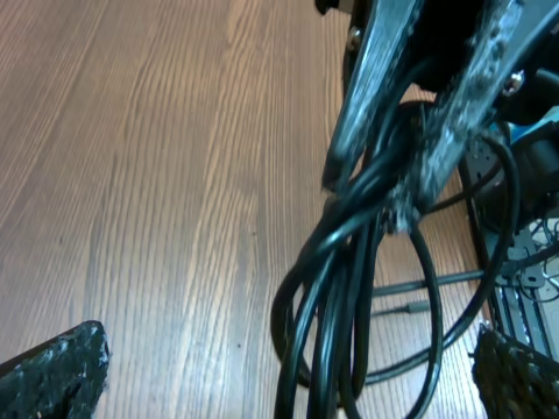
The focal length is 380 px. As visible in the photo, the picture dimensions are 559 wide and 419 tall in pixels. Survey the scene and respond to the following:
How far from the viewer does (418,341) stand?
0.43 meters

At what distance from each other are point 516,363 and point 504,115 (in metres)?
0.09

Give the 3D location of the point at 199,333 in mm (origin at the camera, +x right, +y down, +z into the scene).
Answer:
(-85, 134, 412)

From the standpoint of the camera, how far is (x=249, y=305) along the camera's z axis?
0.43 metres

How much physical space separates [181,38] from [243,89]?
0.15 meters

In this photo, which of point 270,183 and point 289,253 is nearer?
point 289,253

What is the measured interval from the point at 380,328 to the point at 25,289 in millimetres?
394

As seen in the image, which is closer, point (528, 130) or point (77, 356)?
point (77, 356)

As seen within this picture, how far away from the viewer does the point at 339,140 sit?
2.91 inches

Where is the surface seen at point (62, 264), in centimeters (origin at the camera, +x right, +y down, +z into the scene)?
(-24.3, 6.2, 43.3)

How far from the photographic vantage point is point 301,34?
0.66 m

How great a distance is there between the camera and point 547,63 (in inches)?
4.45

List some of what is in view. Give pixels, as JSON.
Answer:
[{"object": "cables", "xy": [331, 291]}]

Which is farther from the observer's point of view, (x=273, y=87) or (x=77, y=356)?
(x=273, y=87)

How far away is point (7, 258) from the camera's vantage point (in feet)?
1.41

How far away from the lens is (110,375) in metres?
0.39

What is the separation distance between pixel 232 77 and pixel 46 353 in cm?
57.1

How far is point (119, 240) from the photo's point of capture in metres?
0.45
